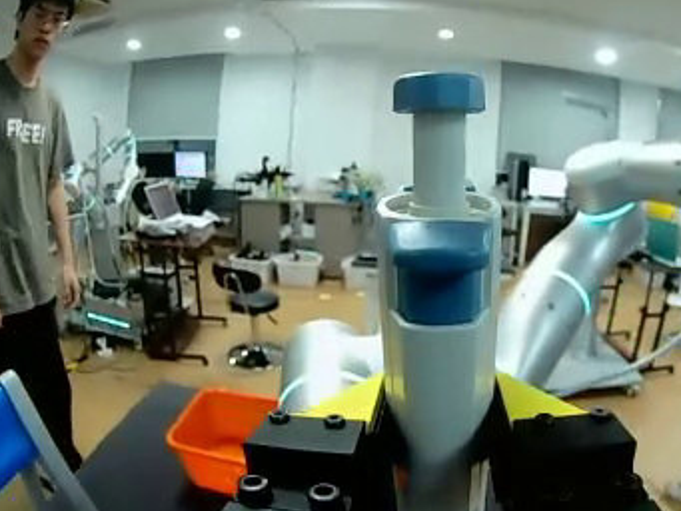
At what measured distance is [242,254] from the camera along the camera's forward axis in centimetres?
397.5

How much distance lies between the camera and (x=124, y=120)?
18.498ft

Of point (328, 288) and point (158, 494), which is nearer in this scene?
point (158, 494)

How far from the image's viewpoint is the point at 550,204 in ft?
15.399

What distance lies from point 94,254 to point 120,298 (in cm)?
41.3

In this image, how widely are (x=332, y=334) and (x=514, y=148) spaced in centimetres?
518.0

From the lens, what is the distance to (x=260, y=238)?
4064mm

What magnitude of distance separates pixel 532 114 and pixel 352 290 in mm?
3292

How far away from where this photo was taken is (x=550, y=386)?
6.247 ft

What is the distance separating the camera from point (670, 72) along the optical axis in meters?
3.564

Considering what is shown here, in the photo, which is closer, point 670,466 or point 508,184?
point 670,466

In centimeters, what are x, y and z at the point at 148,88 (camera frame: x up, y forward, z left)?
(230.4, 546.0, 294.1)

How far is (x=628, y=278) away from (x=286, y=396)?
4.905 metres

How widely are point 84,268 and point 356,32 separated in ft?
12.136

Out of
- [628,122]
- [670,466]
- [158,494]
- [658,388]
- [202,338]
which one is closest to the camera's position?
[158,494]

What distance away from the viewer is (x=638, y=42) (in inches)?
116.06

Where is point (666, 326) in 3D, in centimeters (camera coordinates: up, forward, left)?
(-67.0, 273.8, -264.3)

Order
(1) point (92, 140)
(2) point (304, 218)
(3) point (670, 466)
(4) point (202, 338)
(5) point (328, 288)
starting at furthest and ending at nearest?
(1) point (92, 140)
(2) point (304, 218)
(5) point (328, 288)
(4) point (202, 338)
(3) point (670, 466)

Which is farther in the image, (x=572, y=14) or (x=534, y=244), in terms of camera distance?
(x=534, y=244)

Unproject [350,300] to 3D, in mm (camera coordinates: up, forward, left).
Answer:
(-364, 3438, -76)

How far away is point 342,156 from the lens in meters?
5.121

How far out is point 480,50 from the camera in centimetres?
438.4

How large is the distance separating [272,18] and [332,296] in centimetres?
275.3
